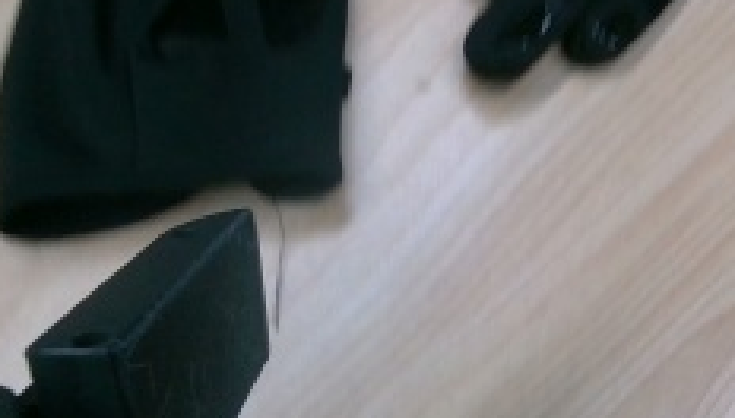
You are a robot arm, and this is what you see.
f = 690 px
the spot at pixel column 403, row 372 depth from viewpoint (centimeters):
16.9
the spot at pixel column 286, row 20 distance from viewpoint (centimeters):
21.5
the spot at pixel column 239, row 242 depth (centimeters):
9.9
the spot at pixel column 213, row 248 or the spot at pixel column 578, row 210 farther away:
spot at pixel column 578, row 210
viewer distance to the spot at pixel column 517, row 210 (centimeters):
18.9
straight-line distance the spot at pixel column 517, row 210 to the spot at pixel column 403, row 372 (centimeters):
5.6
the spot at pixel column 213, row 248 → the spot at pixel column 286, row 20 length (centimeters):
13.7
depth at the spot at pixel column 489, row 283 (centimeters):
17.9
